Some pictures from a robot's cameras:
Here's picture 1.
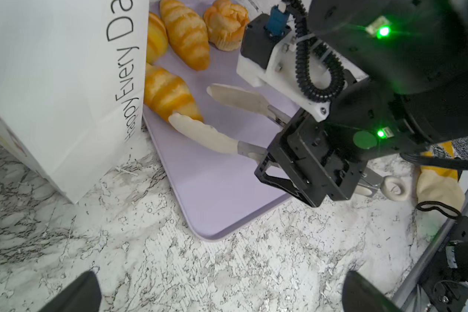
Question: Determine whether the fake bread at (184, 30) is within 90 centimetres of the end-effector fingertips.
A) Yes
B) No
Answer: A) Yes

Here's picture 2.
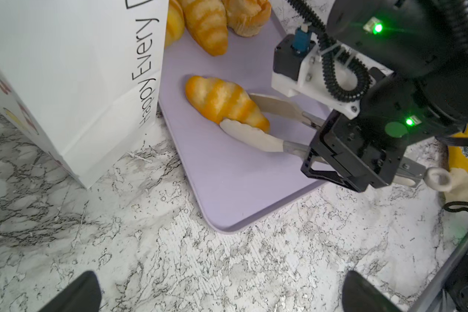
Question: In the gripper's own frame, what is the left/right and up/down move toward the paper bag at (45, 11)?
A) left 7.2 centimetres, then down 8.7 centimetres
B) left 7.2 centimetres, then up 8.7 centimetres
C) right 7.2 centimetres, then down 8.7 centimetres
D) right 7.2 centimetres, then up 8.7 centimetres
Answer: B) left 7.2 centimetres, then up 8.7 centimetres

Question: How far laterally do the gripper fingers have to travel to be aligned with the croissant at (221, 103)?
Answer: right 0.9 centimetres

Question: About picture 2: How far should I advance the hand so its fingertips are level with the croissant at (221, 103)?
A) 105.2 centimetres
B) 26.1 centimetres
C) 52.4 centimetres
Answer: B) 26.1 centimetres

